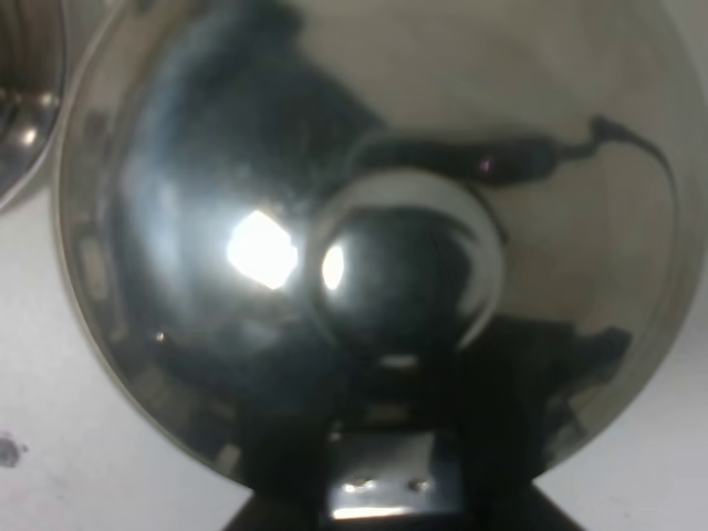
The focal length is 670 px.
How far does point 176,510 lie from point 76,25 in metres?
0.137

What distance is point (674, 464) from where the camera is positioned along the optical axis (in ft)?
0.679

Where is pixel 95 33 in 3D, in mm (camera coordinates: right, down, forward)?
(-66, -59, 172)

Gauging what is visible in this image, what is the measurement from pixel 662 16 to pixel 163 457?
0.187m

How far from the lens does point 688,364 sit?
200mm

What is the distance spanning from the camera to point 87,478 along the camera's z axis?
0.649 ft

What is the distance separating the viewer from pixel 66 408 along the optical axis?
0.635 ft

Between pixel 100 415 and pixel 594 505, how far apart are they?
0.149 m

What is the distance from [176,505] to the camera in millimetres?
201

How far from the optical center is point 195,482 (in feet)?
0.656

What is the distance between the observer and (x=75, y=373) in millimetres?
191

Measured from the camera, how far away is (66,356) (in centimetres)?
19.0

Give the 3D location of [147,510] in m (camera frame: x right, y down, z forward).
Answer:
(-0.062, 0.072, 0.201)

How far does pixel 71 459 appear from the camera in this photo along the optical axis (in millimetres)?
196

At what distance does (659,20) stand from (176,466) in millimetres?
185

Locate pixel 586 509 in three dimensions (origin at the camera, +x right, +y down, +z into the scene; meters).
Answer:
(0.070, 0.073, 0.207)
